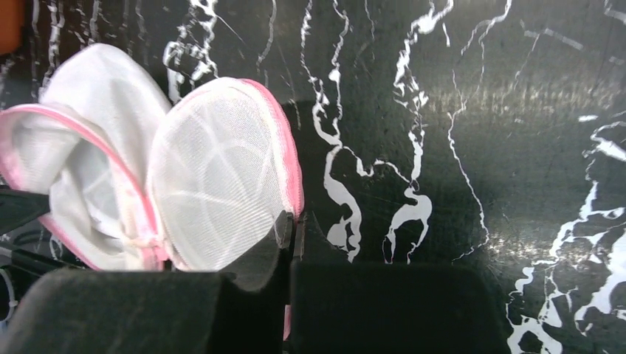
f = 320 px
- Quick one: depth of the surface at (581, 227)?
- About 0.141 m
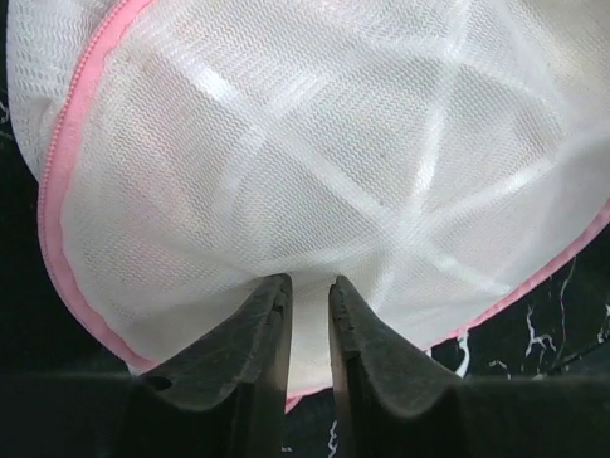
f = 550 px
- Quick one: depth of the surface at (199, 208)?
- About 0.124 m
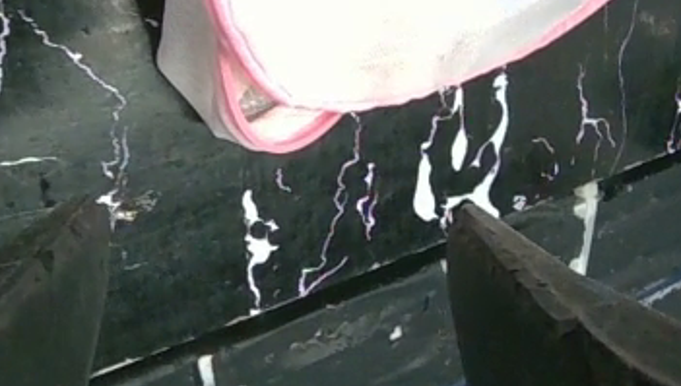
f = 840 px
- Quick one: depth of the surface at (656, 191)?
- About 0.371 m
